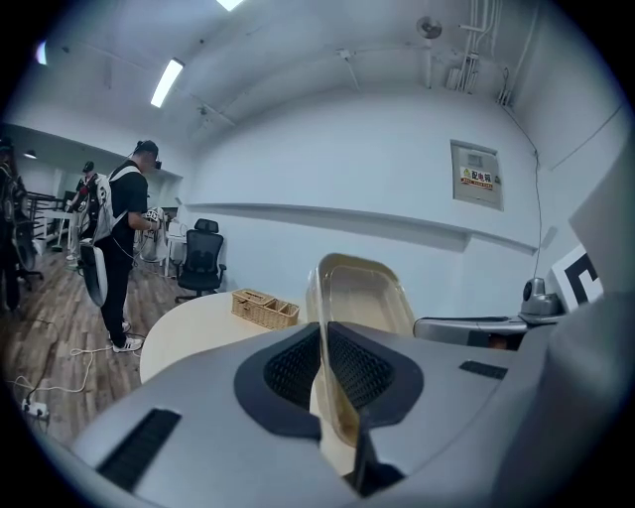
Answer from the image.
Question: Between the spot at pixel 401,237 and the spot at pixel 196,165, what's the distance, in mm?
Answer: 3837 millimeters

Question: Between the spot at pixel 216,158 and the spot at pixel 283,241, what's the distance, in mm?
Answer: 2080 millimeters

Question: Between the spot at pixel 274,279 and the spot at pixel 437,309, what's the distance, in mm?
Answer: 1538 millimeters

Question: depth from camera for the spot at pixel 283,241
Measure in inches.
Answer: 60.5 inches

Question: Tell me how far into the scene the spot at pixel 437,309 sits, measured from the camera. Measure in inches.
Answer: 37.5 inches

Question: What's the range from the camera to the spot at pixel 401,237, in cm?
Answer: 110.3 centimeters

